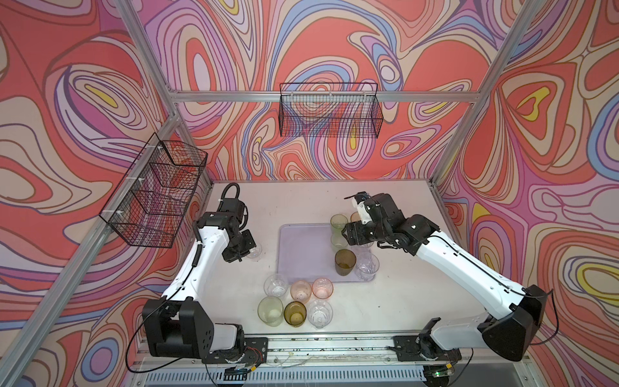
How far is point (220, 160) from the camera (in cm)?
116.2
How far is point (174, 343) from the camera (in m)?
0.42
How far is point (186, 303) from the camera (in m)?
0.41
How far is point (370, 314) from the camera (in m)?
0.83
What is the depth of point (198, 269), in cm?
46.2
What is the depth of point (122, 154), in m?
0.71
